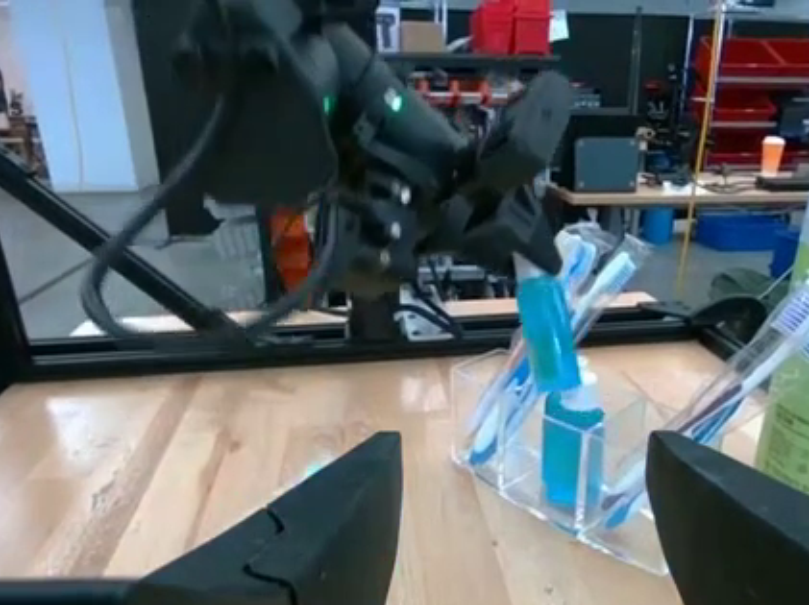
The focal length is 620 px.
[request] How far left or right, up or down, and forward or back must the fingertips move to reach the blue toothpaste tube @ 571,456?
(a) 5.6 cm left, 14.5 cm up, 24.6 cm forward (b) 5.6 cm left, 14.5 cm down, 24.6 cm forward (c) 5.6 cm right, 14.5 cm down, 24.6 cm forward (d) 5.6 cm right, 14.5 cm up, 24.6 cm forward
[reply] (c)
